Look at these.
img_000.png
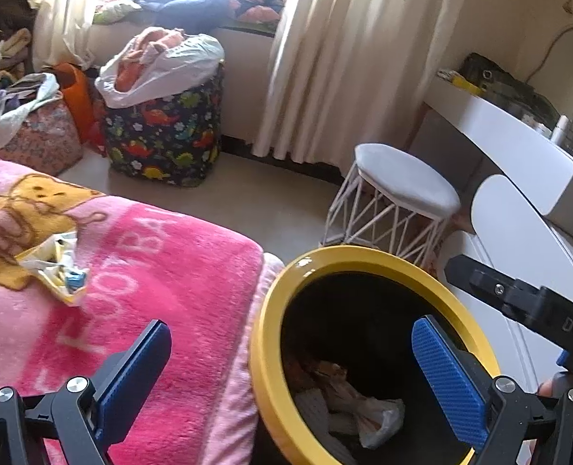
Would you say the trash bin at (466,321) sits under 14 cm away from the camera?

No.

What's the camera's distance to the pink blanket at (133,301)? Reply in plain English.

Roughly 23.1 cm from the viewpoint.

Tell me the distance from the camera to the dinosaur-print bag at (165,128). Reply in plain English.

Approximately 96.9 cm.

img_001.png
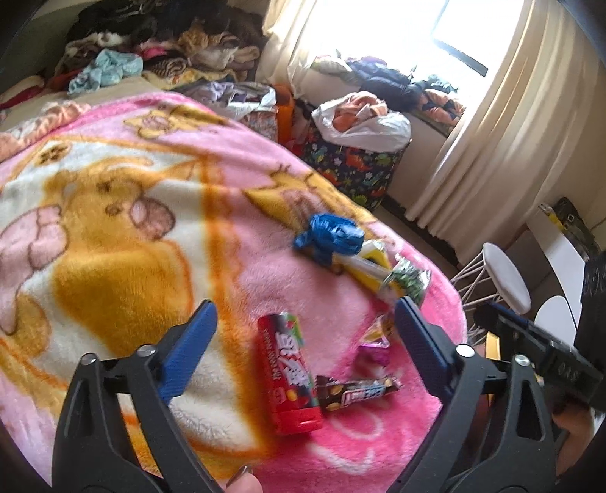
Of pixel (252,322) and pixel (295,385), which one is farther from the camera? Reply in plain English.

Pixel (252,322) sits farther back.

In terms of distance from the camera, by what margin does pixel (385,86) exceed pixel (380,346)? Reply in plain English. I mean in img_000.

69.4 cm.

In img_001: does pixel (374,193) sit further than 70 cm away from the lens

Yes.

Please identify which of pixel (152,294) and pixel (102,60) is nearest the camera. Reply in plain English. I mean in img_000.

It's pixel (152,294).

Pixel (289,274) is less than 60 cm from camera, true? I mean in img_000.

Yes.

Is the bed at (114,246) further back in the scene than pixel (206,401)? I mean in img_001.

Yes.

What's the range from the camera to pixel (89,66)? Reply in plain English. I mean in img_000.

Approximately 116.7 cm.

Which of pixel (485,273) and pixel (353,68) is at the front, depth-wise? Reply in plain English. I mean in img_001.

Pixel (485,273), by the look of it.

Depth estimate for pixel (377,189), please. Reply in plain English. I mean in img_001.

I'd say 113.7 cm.

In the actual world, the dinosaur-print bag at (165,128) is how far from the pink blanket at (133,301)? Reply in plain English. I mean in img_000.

Looks like 91.1 cm.

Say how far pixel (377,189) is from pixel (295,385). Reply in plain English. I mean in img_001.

roughly 113.9 cm

